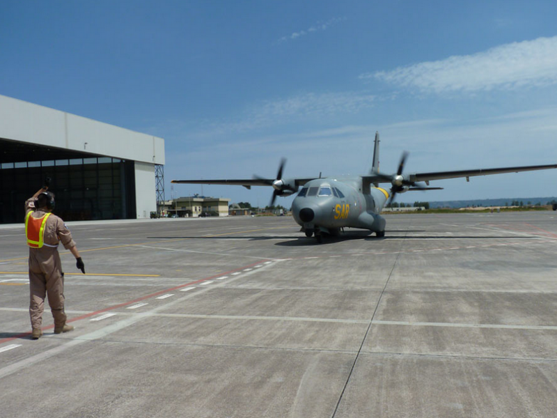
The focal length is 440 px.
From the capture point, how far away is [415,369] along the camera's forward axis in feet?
14.5

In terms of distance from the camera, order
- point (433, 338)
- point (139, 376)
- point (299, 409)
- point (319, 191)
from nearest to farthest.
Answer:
1. point (299, 409)
2. point (139, 376)
3. point (433, 338)
4. point (319, 191)

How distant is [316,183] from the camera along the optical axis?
20374mm

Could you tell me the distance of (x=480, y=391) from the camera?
385cm

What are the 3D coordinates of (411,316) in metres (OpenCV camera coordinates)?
(2.01, 1.62, 6.60)

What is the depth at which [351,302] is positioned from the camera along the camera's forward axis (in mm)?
7697

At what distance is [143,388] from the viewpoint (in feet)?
13.5

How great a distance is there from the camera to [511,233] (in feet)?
81.3

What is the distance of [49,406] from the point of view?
378cm

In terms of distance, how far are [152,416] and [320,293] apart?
534 centimetres

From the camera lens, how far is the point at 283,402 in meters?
3.75

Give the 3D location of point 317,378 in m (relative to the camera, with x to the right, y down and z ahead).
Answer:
(0.37, 1.63, 4.24)

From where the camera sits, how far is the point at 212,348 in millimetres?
5244

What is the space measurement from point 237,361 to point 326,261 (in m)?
9.04

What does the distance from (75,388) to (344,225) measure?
17.6 metres

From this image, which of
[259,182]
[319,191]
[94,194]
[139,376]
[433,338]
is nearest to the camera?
[139,376]

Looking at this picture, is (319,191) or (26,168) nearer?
(319,191)

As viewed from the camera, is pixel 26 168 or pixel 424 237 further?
pixel 26 168

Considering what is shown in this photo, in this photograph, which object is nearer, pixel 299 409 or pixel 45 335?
pixel 299 409

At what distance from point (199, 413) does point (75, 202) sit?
74953 millimetres

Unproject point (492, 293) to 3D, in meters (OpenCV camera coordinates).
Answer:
(4.04, 1.60, 8.24)

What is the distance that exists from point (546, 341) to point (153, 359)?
4.59 m

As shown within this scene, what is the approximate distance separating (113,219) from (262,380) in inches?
2769
